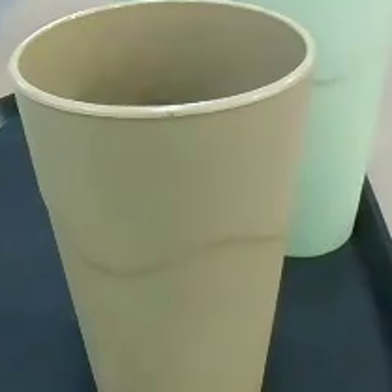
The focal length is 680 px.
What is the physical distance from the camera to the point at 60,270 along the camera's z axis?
35.0 cm

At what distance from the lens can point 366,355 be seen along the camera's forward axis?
296 millimetres

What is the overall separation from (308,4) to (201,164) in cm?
13.2

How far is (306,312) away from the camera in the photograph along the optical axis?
0.32m

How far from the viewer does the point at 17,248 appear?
36.7 centimetres

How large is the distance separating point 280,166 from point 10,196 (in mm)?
270

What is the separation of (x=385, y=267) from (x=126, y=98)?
6.64 inches

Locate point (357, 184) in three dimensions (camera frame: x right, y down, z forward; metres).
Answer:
(0.082, -0.007, 0.340)

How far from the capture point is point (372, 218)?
362 mm

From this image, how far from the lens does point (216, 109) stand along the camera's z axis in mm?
157

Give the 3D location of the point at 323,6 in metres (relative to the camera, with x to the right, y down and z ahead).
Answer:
(0.052, -0.077, 0.267)

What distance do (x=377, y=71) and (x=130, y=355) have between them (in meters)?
0.17

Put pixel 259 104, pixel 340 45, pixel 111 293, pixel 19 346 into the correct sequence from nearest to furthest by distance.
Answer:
pixel 259 104, pixel 111 293, pixel 340 45, pixel 19 346

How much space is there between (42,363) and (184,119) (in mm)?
182

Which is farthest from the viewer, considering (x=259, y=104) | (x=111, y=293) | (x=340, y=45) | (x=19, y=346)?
(x=19, y=346)

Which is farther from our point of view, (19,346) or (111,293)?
(19,346)

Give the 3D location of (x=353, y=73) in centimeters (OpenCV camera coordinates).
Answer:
(6.9, -5.4, 28.9)

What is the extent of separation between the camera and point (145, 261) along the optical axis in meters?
0.18

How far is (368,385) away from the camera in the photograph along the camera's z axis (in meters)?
0.28

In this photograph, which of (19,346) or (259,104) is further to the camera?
(19,346)

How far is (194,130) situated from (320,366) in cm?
17.0

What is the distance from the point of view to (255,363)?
0.23 metres

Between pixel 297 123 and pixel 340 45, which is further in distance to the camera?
pixel 340 45
